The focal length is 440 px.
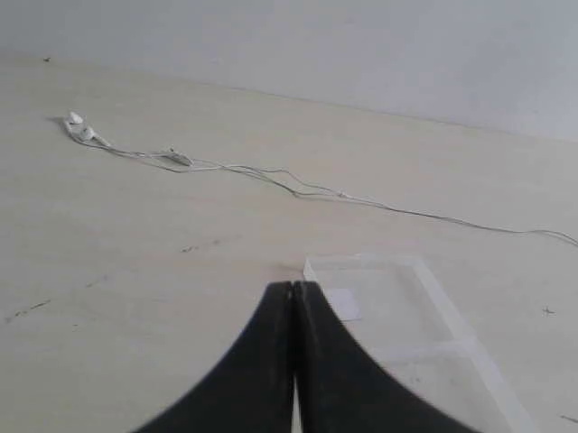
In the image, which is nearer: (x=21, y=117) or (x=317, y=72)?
(x=21, y=117)

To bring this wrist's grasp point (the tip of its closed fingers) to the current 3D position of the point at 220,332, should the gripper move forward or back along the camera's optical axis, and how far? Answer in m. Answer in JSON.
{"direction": "forward", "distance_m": 0.198}

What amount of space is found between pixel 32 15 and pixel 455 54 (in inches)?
23.13

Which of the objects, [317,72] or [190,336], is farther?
[317,72]

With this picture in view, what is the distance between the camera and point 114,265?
34.9 cm

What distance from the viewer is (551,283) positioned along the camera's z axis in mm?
434

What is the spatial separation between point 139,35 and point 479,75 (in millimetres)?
497

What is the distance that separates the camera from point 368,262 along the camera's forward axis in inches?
16.02

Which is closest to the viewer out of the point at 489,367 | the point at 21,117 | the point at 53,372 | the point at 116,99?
the point at 53,372

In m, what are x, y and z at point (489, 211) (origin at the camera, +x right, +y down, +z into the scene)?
(0.236, 0.018, 0.522)

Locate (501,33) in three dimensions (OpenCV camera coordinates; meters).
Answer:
(0.303, -0.231, 0.636)

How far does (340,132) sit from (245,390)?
567 mm

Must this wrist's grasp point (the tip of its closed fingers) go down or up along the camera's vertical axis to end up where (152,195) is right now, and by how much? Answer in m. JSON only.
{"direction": "up", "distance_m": 0.033}

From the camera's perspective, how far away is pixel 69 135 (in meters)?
0.484

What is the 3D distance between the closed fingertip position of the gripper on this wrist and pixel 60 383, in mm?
218

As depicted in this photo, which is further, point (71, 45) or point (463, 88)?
point (463, 88)

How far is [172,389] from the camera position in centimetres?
27.9

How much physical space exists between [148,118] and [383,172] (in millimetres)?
296

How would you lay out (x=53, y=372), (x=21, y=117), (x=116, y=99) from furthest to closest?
(x=116, y=99), (x=21, y=117), (x=53, y=372)

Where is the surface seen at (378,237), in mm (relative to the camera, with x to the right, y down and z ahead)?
(91, 41, 441)

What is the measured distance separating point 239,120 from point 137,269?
293mm

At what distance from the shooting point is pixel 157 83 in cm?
63.3

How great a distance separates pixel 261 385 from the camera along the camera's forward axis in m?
0.070

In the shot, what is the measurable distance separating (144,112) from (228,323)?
33.4cm

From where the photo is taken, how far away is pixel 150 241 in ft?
1.240

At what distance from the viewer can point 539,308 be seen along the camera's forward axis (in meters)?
0.403

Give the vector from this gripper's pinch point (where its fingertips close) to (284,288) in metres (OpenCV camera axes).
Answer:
(-0.003, -0.009, -0.009)
